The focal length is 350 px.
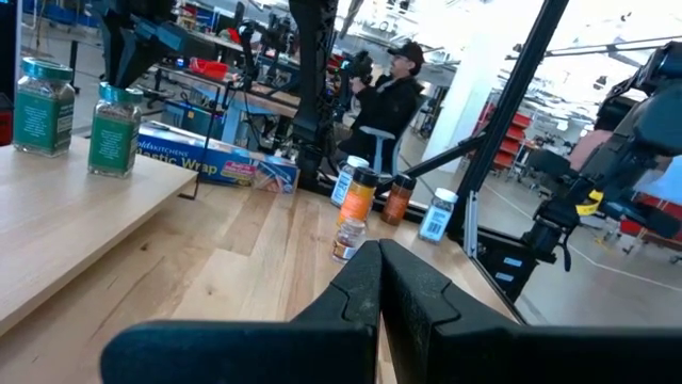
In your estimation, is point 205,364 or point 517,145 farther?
point 517,145

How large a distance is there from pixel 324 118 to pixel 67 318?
52.2 centimetres

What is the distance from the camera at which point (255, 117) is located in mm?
2485

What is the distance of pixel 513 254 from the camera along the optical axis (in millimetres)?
825

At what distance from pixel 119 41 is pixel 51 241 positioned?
0.751ft

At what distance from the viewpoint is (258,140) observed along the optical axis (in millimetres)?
2296

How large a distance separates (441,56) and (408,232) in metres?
4.11

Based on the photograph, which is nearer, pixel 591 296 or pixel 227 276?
pixel 227 276

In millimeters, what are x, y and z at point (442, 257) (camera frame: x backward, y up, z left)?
(-651, -117, -188)

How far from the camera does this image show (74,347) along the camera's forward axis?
0.26 m

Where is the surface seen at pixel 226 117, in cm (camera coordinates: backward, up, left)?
(-231.1, 51.9, 78.2)

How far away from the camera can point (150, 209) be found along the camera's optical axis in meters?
0.39

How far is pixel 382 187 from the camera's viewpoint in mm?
794

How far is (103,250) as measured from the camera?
310 millimetres

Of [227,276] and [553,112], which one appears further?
[553,112]

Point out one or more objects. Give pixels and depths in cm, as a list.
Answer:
- blue package (208, 161): 62.7 cm

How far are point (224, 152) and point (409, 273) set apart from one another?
24.02 inches

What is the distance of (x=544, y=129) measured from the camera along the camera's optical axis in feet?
13.72
